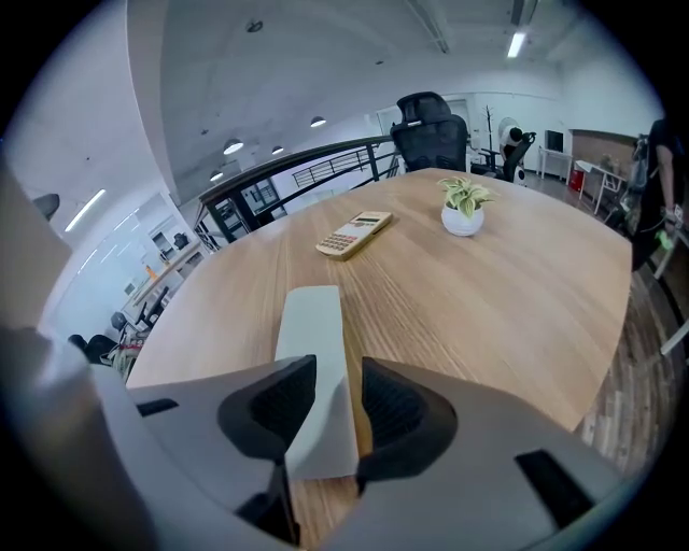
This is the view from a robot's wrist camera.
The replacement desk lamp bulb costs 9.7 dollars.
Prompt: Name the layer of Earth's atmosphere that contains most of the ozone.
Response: Most of the ozone is found in the stratosphere.

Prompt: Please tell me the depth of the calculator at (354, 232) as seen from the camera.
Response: From where the picture was taken, the calculator at (354, 232) is about 0.274 m away.

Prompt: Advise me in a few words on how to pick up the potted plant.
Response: Grip the pot gently, keeping it upright.

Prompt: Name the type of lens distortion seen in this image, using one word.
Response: Fisheye.

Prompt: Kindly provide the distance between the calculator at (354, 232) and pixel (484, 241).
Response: A straight line from the calculator at (354, 232) to pixel (484, 241) would be 0.204 m long.

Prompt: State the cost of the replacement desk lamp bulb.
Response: The replacement desk lamp bulb costs 9.7 dollars.

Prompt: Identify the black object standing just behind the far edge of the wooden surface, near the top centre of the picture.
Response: It is a black office chair.

